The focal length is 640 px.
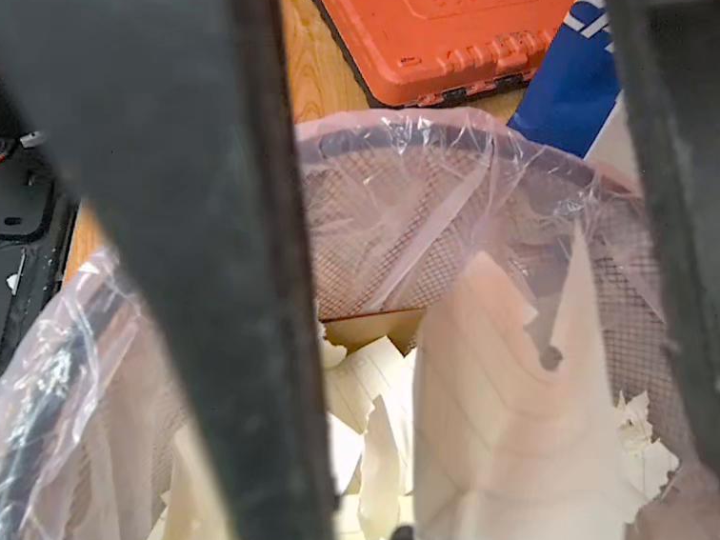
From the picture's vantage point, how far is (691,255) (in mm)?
71

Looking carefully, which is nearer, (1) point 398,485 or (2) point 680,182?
(2) point 680,182

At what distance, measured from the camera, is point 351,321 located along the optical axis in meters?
0.30

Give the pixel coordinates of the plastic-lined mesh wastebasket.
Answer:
(382, 219)

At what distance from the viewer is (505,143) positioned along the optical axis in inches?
8.65

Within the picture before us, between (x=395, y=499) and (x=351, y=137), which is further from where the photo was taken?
(x=395, y=499)

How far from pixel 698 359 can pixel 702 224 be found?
1.5 cm

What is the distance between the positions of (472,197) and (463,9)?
409 millimetres

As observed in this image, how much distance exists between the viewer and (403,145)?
8.36 inches

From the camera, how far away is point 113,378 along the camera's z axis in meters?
0.17

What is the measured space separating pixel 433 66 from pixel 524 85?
0.11 metres

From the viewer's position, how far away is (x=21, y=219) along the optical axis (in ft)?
1.51

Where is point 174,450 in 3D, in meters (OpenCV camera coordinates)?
(-0.064, 0.058, 0.244)

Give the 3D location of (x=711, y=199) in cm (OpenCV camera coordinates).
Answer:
(4.2, -0.8, 7.1)

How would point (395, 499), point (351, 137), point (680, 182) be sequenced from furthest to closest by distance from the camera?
point (395, 499) > point (351, 137) > point (680, 182)

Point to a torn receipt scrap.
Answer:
(520,429)

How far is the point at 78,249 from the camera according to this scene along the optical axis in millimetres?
457

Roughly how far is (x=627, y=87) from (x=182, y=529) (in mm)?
209

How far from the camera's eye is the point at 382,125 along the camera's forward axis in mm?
211
